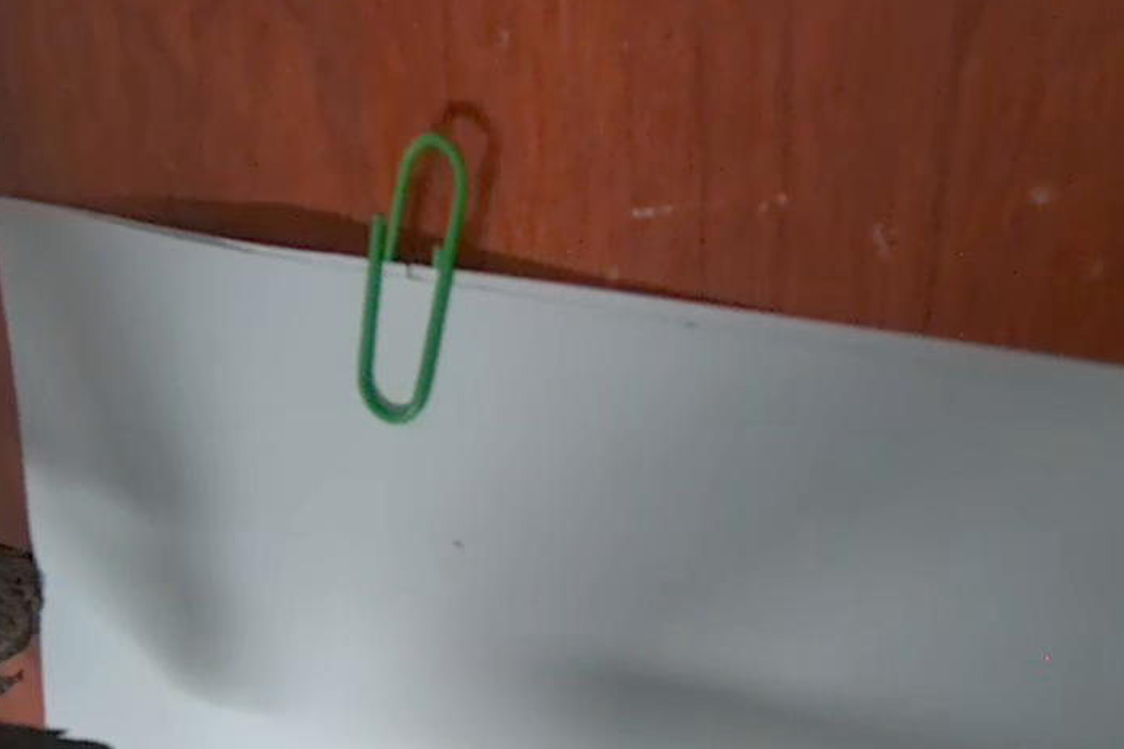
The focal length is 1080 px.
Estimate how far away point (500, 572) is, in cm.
11.3
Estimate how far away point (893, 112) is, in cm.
8.4
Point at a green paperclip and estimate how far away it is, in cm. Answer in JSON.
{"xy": [380, 229], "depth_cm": 11.0}
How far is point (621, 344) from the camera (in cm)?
10.0
